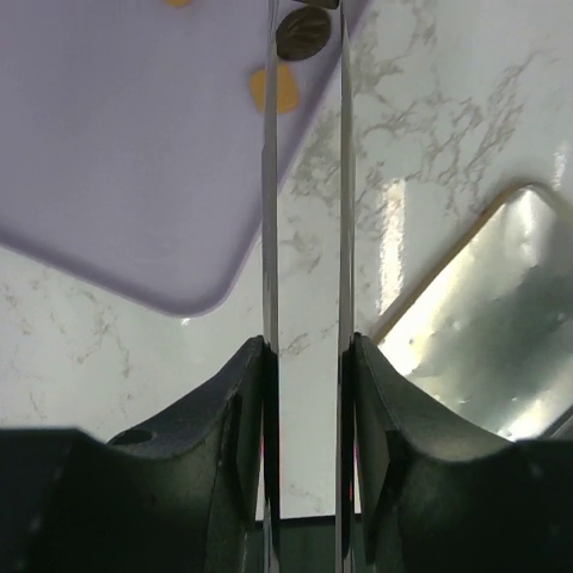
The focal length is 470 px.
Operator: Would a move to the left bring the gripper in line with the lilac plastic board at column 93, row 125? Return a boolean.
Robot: true
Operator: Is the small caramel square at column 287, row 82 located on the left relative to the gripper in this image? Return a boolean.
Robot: true
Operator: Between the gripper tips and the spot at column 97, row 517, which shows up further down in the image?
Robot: the spot at column 97, row 517
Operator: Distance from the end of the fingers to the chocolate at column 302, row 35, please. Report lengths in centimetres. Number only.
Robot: 19.2
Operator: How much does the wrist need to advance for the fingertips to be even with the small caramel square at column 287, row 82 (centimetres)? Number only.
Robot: 18.3
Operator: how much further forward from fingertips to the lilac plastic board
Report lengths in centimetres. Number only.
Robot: 16.7
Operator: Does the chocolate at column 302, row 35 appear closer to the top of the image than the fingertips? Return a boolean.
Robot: true
